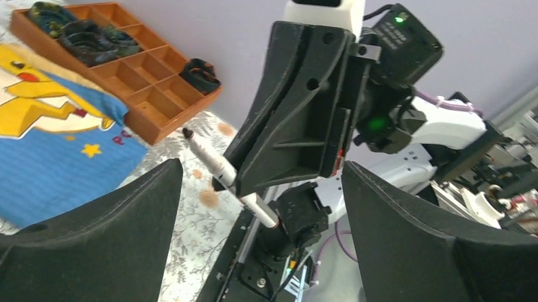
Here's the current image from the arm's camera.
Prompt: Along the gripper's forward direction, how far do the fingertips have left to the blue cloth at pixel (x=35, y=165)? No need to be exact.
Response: 6in

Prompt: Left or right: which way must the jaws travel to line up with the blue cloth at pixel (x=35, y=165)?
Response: left

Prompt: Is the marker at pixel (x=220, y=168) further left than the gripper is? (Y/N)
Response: Y

